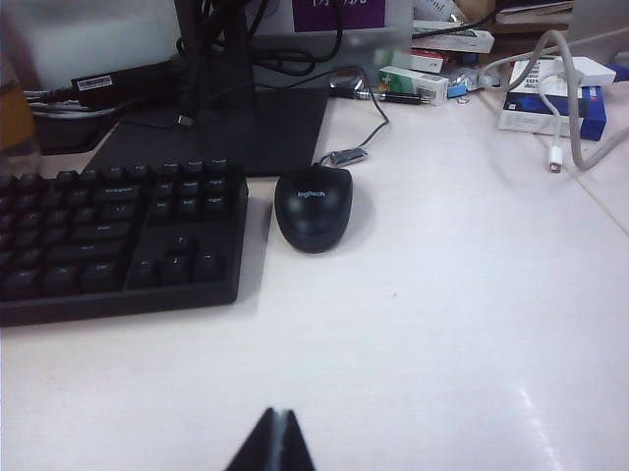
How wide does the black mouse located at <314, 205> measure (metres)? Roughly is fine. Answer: 0.06 metres
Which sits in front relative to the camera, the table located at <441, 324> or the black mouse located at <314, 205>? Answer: The table
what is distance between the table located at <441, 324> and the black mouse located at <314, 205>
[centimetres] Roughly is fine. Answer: 12 centimetres
